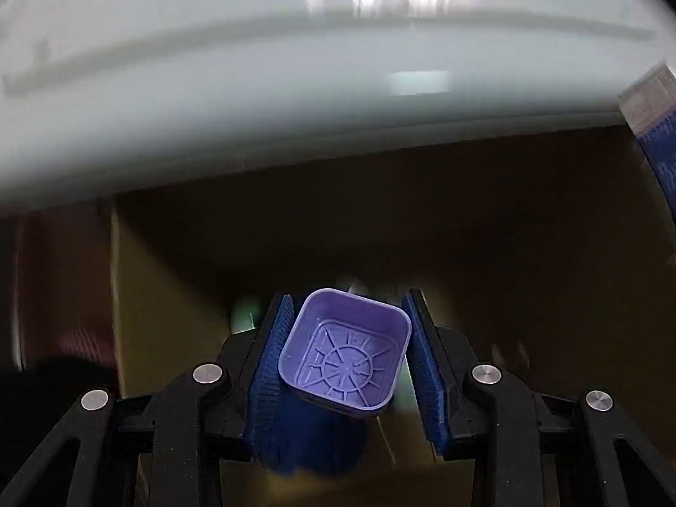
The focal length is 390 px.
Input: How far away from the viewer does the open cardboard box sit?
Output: 25.0 centimetres
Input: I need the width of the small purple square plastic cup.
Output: 3.0 centimetres
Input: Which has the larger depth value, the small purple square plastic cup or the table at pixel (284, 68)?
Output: The table
